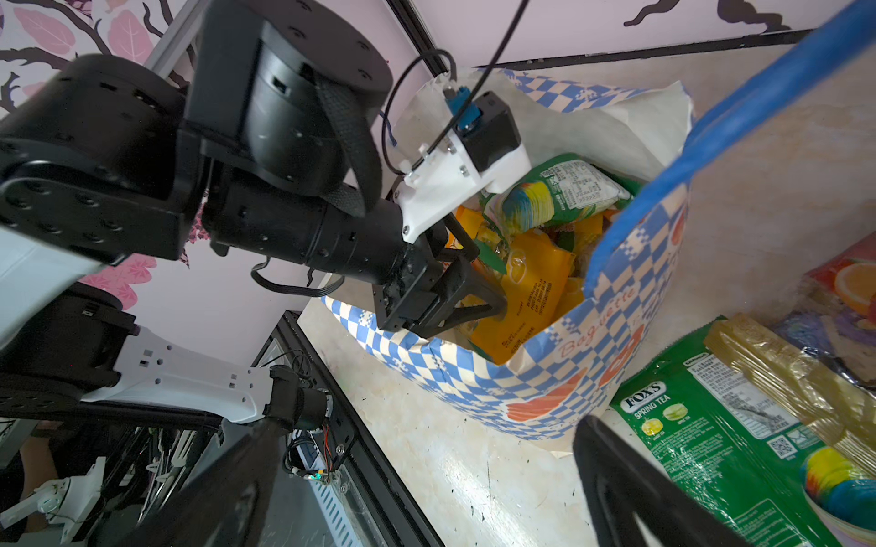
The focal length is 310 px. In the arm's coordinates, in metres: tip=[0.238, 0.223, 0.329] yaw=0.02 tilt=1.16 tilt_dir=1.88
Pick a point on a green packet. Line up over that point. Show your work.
Green packet: pixel (731, 447)
Spot straight below the gripper: (601, 478)
Error right in the image ≈ 0.106 m
Error up in the image ≈ 0.018 m
Image right, in the arm's axes = (cos(yaw), sin(yaw)) = (cos(0.02), sin(0.02)) = (1.000, 0.020)
Image up, in the arm's axes = (-sin(yaw), cos(yaw)) = (-0.020, 1.000)
Move = error right × image right + error up × image up = 0.106 × (1.000, 0.020) + 0.018 × (-0.020, 1.000) = (0.106, 0.020) m
Goal = tip + move = (0.238, 0.223) + (0.106, 0.020) = (0.344, 0.243) m
Length of the move = √(0.106² + 0.020²) = 0.108 m
Lined up before moving (within 0.02 m)? 0.108 ≥ 0.02, so no
